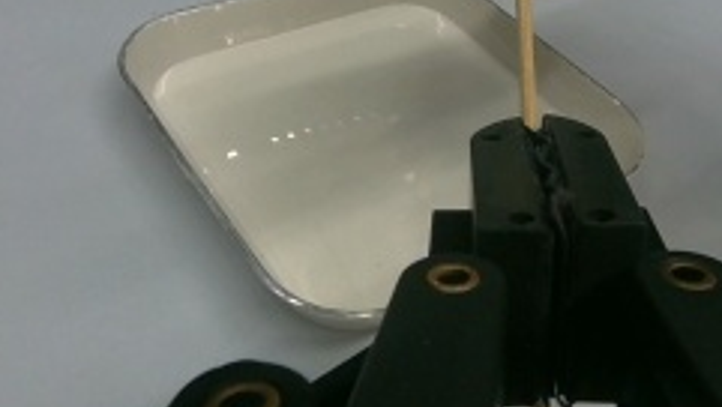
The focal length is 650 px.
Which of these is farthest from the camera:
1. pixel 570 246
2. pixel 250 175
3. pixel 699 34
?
pixel 699 34

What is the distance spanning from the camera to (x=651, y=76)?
0.928ft

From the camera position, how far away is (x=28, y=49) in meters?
0.264

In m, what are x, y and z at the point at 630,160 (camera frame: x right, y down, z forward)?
(0.099, -0.016, 0.227)

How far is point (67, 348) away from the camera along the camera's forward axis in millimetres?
186

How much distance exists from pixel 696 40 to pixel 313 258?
23.3 cm

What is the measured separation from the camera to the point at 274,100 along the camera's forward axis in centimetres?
25.2

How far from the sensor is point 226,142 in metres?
0.236

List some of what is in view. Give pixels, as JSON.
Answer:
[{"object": "thin wooden skewer", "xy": [525, 31]}]

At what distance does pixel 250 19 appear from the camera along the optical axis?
0.883 ft

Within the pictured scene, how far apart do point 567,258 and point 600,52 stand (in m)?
0.247

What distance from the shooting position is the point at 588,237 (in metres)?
0.073

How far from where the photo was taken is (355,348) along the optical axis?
0.618 ft

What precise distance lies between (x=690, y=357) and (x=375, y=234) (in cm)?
15.8

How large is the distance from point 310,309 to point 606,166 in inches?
4.22

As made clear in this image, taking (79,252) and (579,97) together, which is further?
(579,97)

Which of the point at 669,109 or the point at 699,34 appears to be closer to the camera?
the point at 669,109

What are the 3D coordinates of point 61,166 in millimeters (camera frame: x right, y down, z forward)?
(-95, -13, 227)
